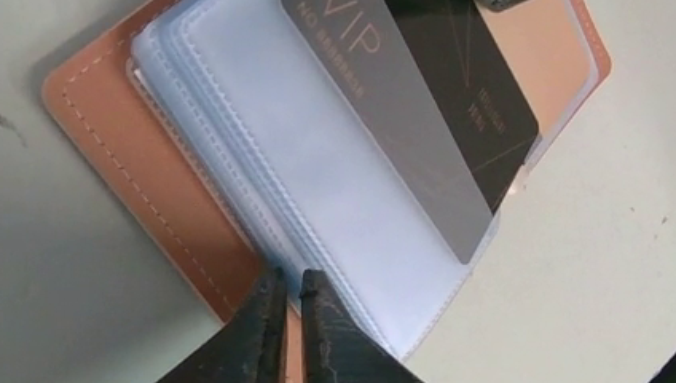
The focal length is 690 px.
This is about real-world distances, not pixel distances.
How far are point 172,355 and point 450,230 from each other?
0.076 metres

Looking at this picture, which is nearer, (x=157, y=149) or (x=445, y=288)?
(x=157, y=149)

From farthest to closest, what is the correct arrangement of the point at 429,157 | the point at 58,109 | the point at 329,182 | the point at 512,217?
the point at 512,217 > the point at 429,157 > the point at 329,182 > the point at 58,109

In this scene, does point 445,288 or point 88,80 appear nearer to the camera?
point 88,80

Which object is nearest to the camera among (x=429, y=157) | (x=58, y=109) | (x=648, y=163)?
(x=58, y=109)

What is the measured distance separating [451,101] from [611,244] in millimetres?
109

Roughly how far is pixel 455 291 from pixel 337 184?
5.0cm

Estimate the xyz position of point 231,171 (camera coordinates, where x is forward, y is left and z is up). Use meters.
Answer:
(0.137, 0.021, 0.004)

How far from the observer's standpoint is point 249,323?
0.109 m

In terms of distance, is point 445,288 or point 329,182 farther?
point 445,288

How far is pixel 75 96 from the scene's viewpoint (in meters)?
0.124

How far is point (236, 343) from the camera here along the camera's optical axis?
0.325ft

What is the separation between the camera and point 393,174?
161 millimetres

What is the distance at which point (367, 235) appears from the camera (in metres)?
0.156

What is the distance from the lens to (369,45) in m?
0.157

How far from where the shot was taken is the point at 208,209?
141 millimetres

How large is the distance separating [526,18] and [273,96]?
0.323ft

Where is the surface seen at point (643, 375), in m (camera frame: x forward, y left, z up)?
(0.266, -0.116, -0.071)

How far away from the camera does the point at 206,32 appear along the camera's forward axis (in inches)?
5.02

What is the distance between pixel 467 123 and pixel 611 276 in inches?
4.18

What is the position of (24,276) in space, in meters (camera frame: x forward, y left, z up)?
(0.122, 0.057, -0.016)

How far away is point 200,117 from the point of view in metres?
0.131

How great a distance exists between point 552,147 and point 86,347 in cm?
15.9
